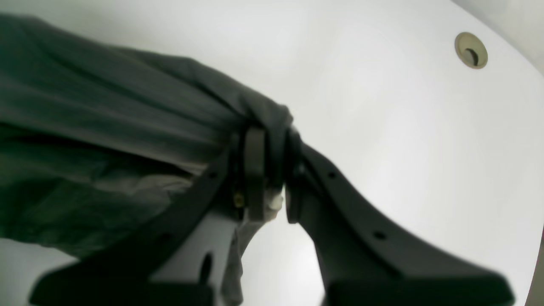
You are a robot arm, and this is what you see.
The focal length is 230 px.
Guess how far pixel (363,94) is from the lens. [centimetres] 33.8
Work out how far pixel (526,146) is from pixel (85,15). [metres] 0.689
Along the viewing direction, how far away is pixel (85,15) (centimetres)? 26.1
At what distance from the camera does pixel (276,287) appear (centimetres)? 25.0
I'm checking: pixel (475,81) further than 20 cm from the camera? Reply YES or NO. YES
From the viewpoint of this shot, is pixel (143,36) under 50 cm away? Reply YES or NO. YES
